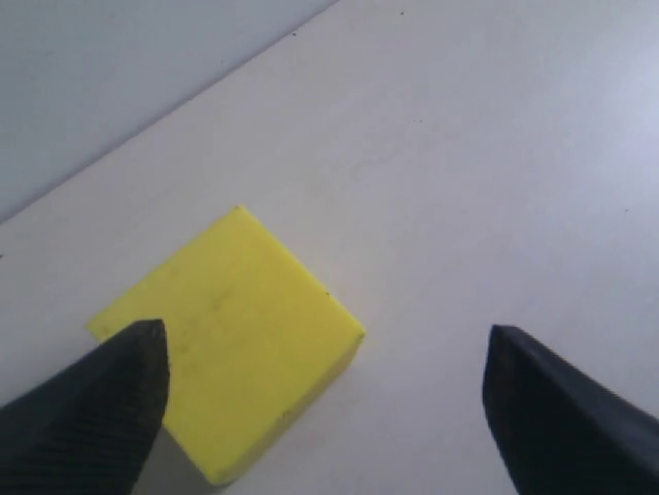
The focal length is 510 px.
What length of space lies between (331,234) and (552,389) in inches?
5.79

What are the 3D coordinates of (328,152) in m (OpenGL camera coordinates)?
(0.001, 0.035, -0.248)

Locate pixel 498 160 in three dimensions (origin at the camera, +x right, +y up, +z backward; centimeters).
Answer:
(8.5, 3.2, -25.2)

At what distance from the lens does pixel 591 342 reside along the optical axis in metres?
0.216

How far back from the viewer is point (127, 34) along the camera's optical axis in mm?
199

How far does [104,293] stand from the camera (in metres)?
0.212

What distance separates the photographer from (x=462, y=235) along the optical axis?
0.234 metres

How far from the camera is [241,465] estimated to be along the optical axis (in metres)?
0.152

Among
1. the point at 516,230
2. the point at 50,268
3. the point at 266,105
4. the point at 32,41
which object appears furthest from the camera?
the point at 266,105

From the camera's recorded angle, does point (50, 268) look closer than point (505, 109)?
Yes

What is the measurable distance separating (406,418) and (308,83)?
0.552 ft

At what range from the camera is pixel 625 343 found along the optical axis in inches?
8.54

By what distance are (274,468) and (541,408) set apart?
125mm

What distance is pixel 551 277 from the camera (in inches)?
8.96

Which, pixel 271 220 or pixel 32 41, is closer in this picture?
pixel 32 41

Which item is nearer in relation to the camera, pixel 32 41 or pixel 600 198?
pixel 32 41

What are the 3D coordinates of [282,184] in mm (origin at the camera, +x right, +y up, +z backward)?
(-21, 19, -239)

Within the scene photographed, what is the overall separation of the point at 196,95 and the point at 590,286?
0.680 feet

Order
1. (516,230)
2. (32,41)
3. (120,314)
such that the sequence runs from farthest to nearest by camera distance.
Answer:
(516,230)
(32,41)
(120,314)

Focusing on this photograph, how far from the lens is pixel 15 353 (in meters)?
0.200

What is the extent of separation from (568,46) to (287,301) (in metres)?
0.235

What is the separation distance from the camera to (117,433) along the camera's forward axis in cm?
9.4

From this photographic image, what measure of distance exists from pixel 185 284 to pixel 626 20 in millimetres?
296
